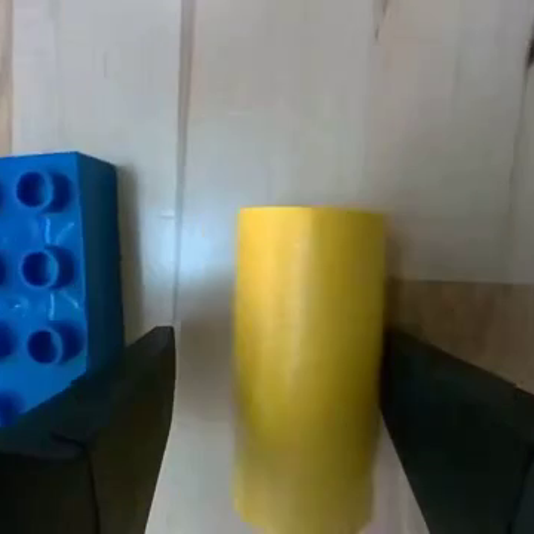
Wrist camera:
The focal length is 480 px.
Which way should I jog the tool to line it up with the blue eight-stud brick located at (28, 289), left or right?

Left.

Compute the up-down displacement of the blue eight-stud brick located at (28, 289) from the gripper's pointing axis in the gripper's own frame. Give it in centimetres.

Up by 1.8 centimetres.

Compute the lateral displacement of the yellow cylinder block located at (310, 356) from the center of the fingertips. Give it in centimetres.

Right by 0.4 centimetres.

